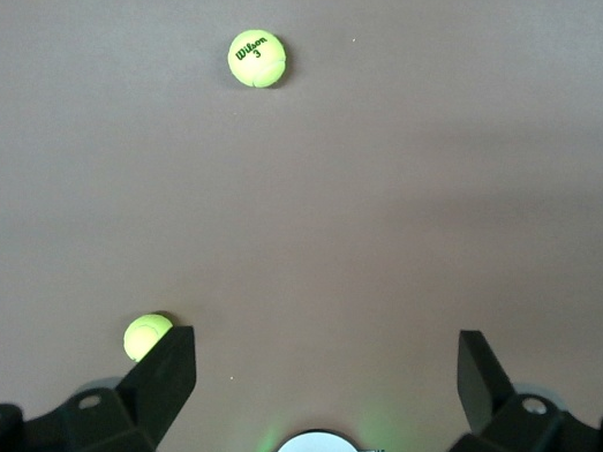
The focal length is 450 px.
the tennis ball @ (x=255, y=57) L/R of the fingertips: left
the tennis ball @ (x=255, y=57) ahead of fingertips along the approach axis (cm): 37
